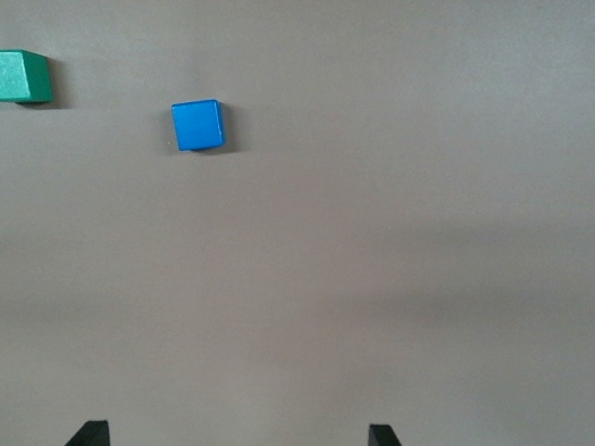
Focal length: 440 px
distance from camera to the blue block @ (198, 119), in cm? approximately 44.5 centimeters
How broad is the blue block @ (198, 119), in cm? approximately 4.8 centimeters
